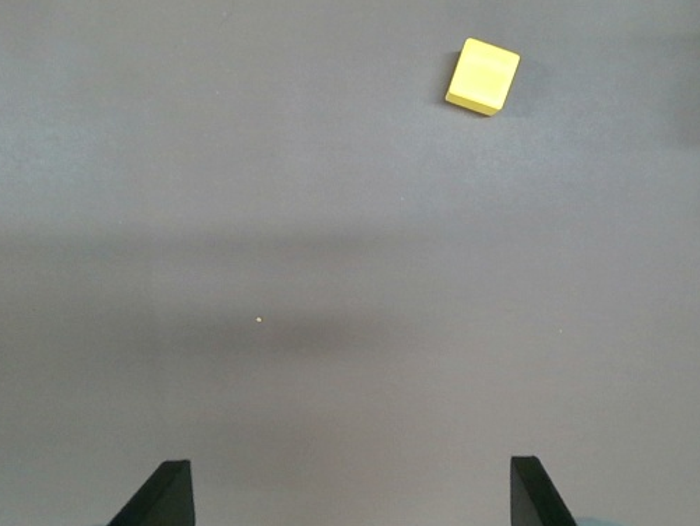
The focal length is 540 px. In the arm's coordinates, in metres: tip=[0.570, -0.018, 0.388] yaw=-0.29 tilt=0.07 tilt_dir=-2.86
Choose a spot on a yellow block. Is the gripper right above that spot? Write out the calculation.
Yellow block: at (482, 77)
Spot straight below the gripper: (394, 270)
Error right in the picture ≈ 0.081 m
Error up in the picture ≈ 0.180 m
Picture right, in the arm's axes = (cos(yaw), sin(yaw)) = (cos(-0.29), sin(-0.29)) = (0.958, -0.286)
Picture up, in the arm's axes = (-sin(yaw), cos(yaw)) = (0.286, 0.958)
Move = error right × picture right + error up × picture up = 0.081 × (0.958, -0.286) + 0.180 × (0.286, 0.958) = (0.129, 0.149) m
Goal = tip + move = (0.570, -0.018) + (0.129, 0.149) = (0.699, 0.131) m
Distance to move = √(0.129² + 0.149²) = 0.197 m
Lined up (within 0.02 m)? 0.197 ≥ 0.02, so no
